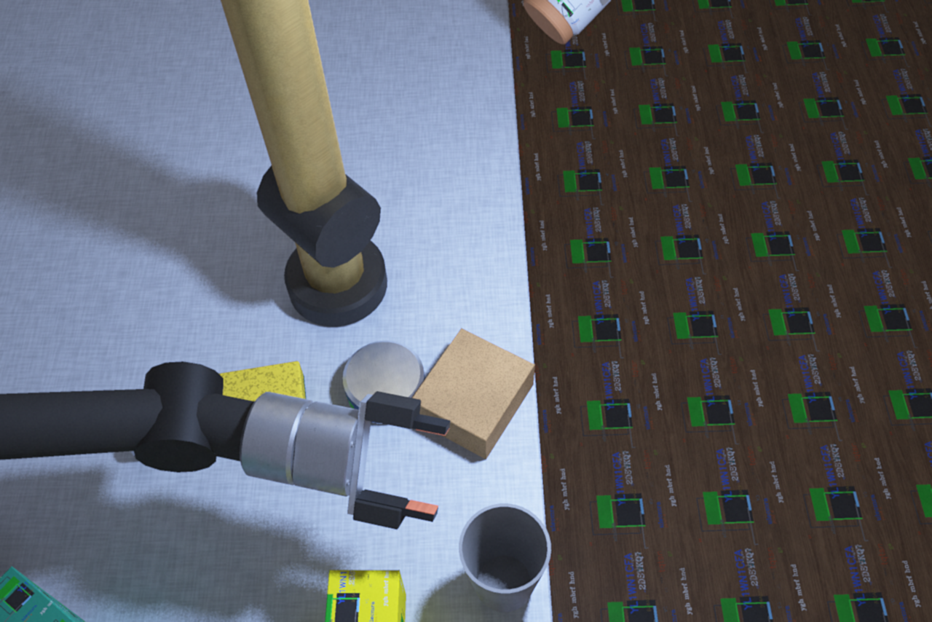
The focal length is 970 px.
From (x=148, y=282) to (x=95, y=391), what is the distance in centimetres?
34.0

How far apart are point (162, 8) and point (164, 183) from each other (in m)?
0.33

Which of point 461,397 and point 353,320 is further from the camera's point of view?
point 353,320

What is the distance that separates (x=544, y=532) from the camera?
2.764 feet

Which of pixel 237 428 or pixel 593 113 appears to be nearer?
pixel 237 428

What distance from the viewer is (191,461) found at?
0.83m

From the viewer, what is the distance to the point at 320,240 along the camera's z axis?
3.087 ft

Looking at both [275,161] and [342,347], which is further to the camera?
[342,347]

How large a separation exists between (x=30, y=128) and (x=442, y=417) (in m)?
0.70

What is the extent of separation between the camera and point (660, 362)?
6.419 ft

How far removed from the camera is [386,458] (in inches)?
39.11

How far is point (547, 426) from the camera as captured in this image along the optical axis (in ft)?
6.19

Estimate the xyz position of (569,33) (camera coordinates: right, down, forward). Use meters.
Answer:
(0.116, -0.309, 1.083)

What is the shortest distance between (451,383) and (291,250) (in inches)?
11.14

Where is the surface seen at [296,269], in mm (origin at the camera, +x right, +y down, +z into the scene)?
(-188, -47, 1081)

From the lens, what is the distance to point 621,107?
7.661ft

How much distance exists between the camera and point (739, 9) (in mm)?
2510
